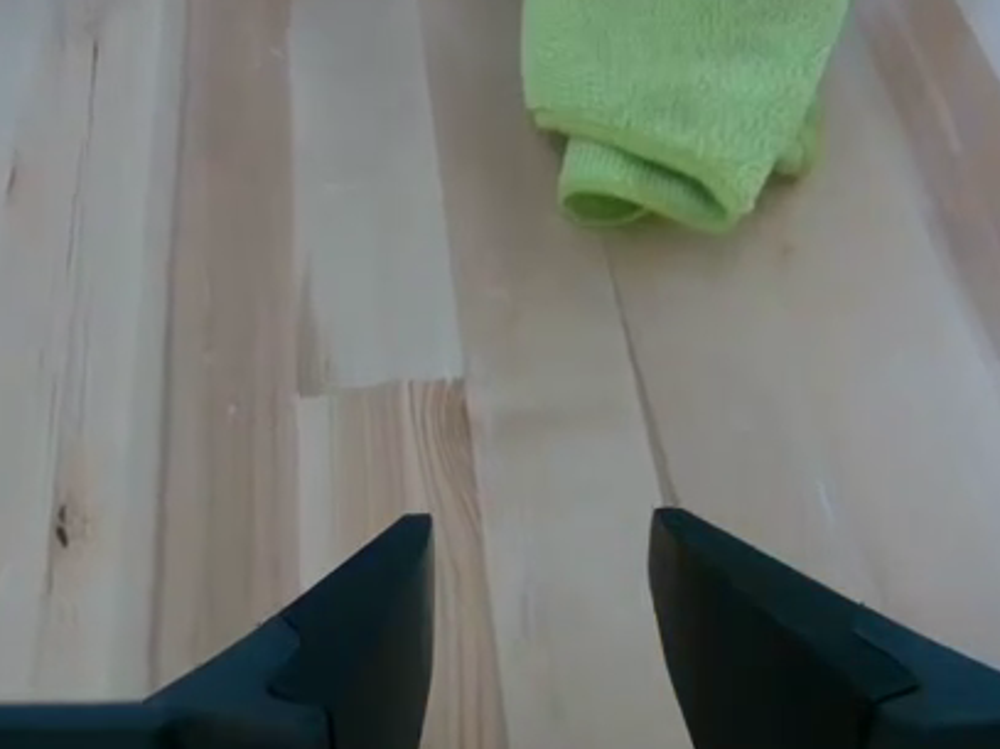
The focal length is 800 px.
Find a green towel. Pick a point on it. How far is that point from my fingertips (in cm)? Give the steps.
Where the fingertips would meet: pixel (538, 547), depth ≈ 11.0 cm
Green towel: pixel (679, 45), depth ≈ 21.8 cm
Ahead = object depth - fingertip depth = 21.8 - 11.0 = 10.8 cm
Right of the fingertips ≈ 4.9 cm
Down from the fingertips ≈ -11.9 cm
Straight-line distance = sqrt(ahead^2 + right^2 + down^2) = sqrt(10.8^2 + 4.9^2 + (-11.9)^2) = 16.8 cm
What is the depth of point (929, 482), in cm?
18.9
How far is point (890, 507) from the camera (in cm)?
18.7
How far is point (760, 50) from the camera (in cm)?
21.1
